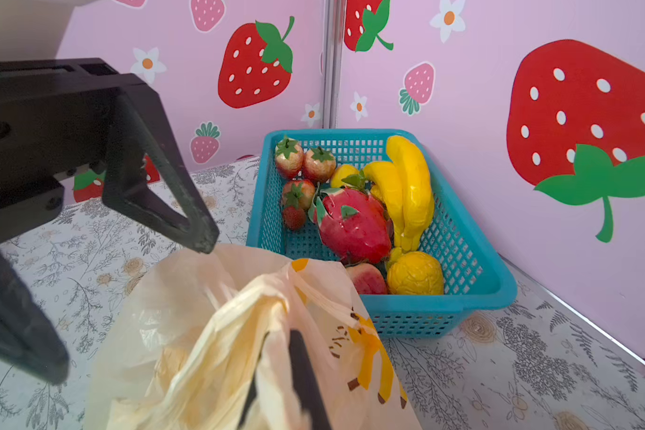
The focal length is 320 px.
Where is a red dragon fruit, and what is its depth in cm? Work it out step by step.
Location: (347, 215)
Endpoints: (318, 226), (388, 226)
Span in the image = 388 − 318 = 70 px
True span ≈ 9.0 cm
Depth = focal length × true span / span in the image = 320 × 9.0 / 70 = 41.1 cm
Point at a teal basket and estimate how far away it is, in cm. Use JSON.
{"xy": [479, 284], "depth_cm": 33.0}
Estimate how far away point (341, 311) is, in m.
0.198
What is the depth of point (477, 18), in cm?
45.4
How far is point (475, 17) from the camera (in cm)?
45.6
